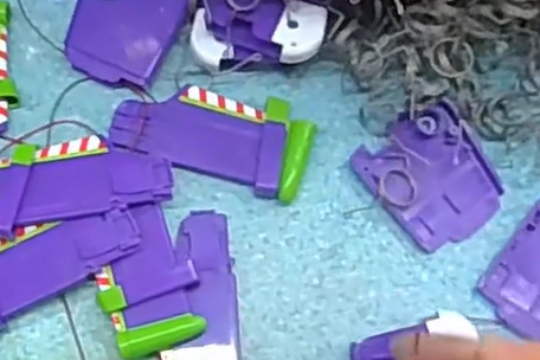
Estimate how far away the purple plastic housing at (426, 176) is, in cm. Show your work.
Endpoints: (392, 123), (478, 229)
Actual size ~ 6.1 cm
Size in pixels = sqrt((478 - 392)**2 + (229 - 123)**2) = 136 px
Focal length ~ 790 px
Depth = focal length * actual size / size in pixels = 790 * 6.1 / 136 = 35.4 cm
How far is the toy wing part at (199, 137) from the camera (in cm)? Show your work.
Endpoints: (118, 105), (305, 170)
Actual size ~ 9.0 cm
Size in pixels = sqrt((305 - 118)**2 + (170 - 105)**2) = 198 px
Depth = focal length * actual size / size in pixels = 790 * 9.0 / 198 = 35.9 cm
